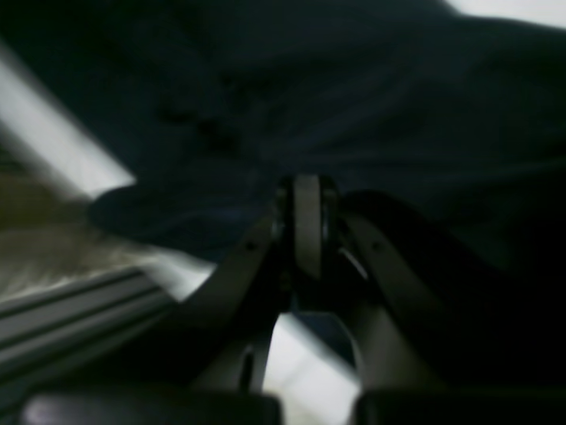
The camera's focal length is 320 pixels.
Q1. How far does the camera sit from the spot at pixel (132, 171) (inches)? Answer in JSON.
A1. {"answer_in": 10.4}

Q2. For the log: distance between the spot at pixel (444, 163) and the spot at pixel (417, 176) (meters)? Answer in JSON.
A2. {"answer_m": 0.014}

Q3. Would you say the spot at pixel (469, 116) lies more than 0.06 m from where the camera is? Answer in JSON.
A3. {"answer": true}

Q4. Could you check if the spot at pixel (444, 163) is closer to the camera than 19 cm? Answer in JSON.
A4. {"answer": true}

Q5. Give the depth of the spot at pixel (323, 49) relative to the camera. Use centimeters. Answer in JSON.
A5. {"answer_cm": 17.6}

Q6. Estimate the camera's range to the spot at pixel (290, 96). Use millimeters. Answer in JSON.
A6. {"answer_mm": 192}

